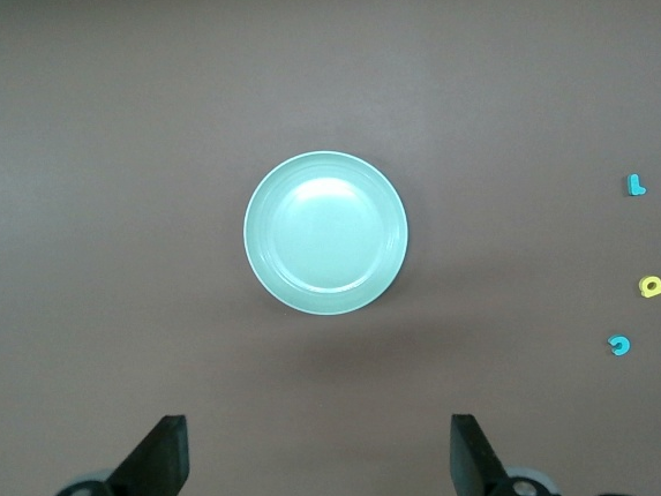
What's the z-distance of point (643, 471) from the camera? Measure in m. 0.566 m
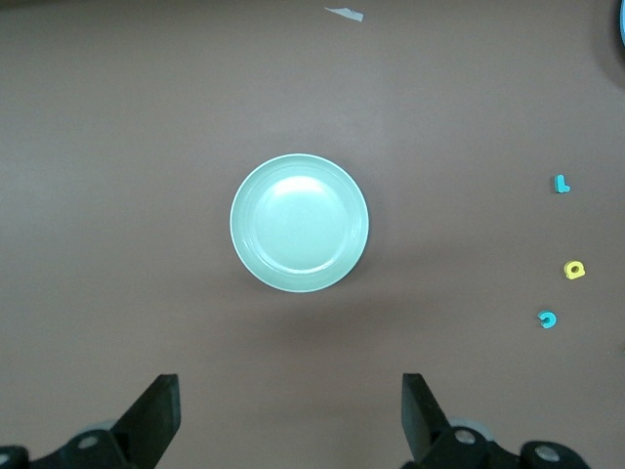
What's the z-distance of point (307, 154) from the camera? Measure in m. 0.519 m
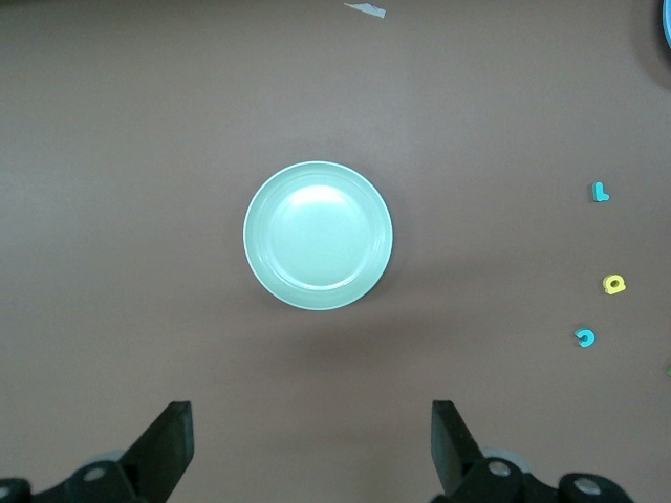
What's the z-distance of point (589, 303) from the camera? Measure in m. 0.560 m
